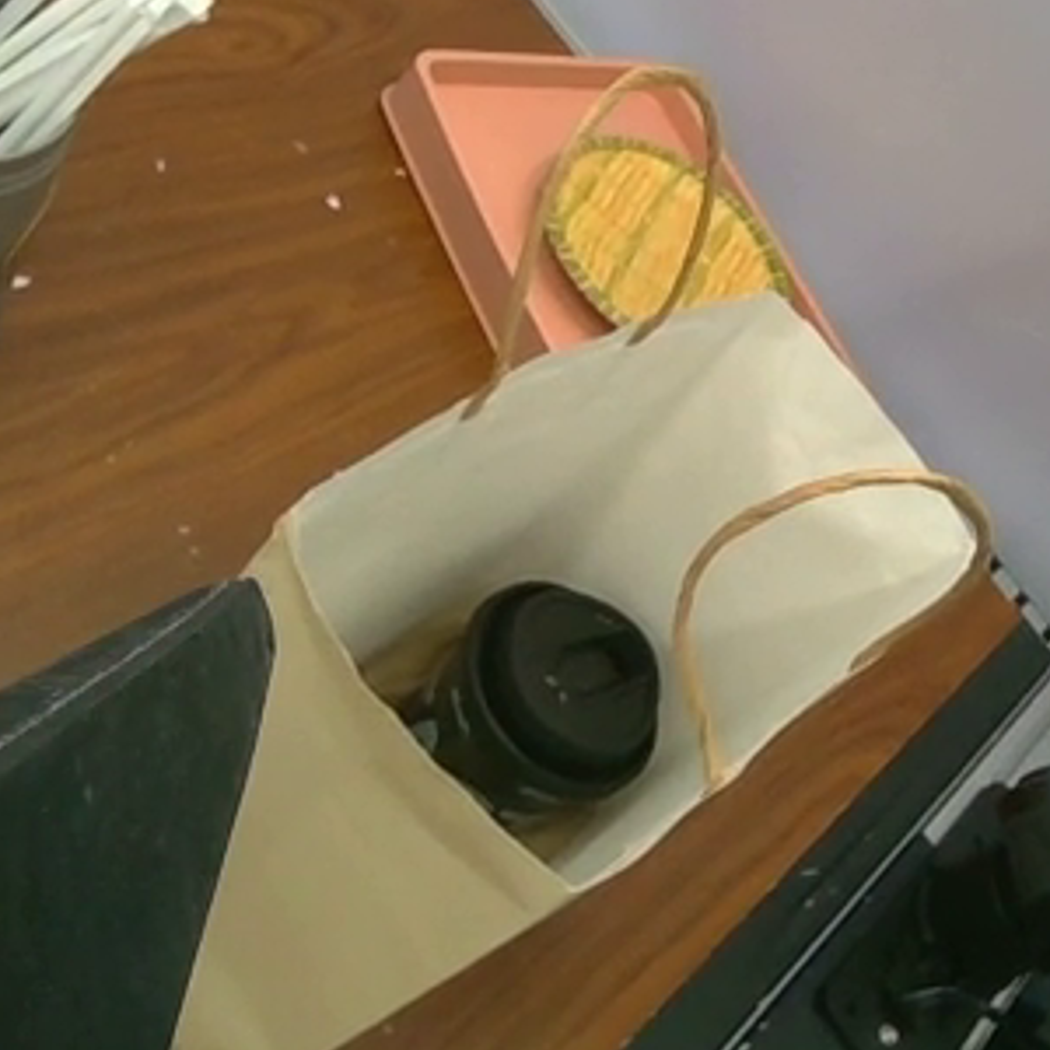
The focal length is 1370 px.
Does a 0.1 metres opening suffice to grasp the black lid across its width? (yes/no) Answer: Yes
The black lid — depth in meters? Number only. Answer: 0.521
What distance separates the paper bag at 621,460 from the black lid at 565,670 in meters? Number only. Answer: 0.083
